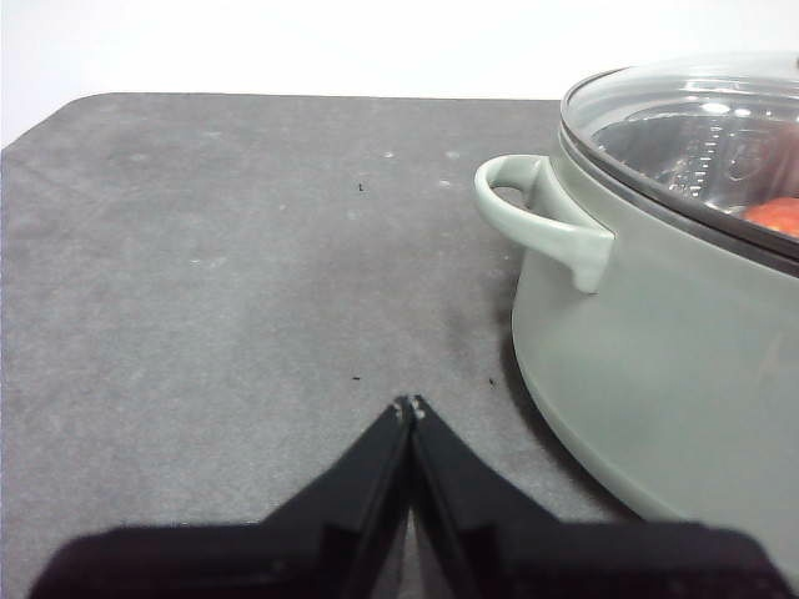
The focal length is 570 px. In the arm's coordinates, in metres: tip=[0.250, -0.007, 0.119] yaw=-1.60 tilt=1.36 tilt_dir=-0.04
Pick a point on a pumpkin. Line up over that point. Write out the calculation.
Pumpkin: at (775, 215)
Spot straight below the gripper: below the image
Error right in the image ≈ 0.171 m
Error up in the image ≈ 0.147 m
Image right, in the arm's axes = (cos(yaw), sin(yaw)) = (cos(-1.60), sin(-1.60)) = (-0.029, -1.000)
Image up, in the arm's axes = (-sin(yaw), cos(yaw)) = (1.000, -0.029)
Move = error right * image right + error up * image up = 0.171 * (-0.029, -1.000) + 0.147 * (1.000, -0.029) = (0.142, -0.175) m
New position = tip + move = (0.250, -0.007) + (0.142, -0.175) = (0.392, -0.182) m
Length of the move = sqrt(0.142^2 + (-0.175)^2) = 0.225 m
Lined up before moving (within 0.02 m)? 0.225 >= 0.02, so no
